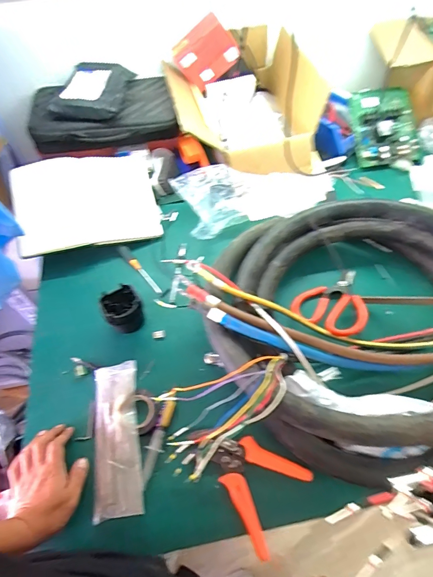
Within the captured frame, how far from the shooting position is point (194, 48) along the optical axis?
0.86 metres

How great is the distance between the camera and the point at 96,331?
69.3 centimetres

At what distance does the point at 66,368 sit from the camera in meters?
0.64

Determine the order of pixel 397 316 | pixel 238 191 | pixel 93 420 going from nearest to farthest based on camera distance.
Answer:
pixel 93 420
pixel 397 316
pixel 238 191

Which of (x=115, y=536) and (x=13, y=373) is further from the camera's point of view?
(x=13, y=373)

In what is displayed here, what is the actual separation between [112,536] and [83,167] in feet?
2.38

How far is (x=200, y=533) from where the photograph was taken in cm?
50.4

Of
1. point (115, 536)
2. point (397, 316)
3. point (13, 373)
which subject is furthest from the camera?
point (13, 373)

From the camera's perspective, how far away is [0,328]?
150.1cm

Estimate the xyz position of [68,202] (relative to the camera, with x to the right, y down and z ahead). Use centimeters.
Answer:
(-38.1, -22.3, 90.8)

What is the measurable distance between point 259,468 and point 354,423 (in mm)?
161

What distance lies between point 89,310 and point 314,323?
0.44 metres

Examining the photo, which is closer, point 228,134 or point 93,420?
point 93,420

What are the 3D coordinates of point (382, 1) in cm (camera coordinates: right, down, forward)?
(39.6, -68.5, 84.0)

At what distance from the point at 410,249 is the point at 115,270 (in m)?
0.61

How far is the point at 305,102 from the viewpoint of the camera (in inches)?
27.40

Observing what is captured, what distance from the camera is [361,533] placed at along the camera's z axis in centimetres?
119.4

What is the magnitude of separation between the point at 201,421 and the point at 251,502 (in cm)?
13.2

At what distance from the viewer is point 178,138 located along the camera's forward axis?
832mm

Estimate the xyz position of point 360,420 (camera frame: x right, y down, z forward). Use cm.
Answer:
(19.4, 17.8, 47.6)

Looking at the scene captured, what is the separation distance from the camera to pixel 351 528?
120.4 cm

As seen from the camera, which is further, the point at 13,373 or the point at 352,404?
the point at 13,373

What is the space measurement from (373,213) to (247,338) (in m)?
0.37
